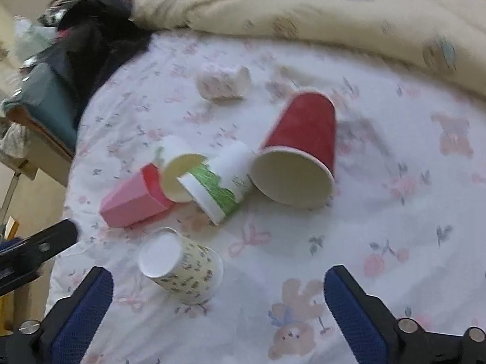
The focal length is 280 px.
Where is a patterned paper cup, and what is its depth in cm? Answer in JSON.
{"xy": [178, 263], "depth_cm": 24.4}
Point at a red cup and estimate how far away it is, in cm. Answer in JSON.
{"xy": [292, 168], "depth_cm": 25.5}
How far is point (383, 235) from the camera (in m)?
0.228
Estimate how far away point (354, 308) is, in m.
0.082
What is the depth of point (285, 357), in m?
0.209
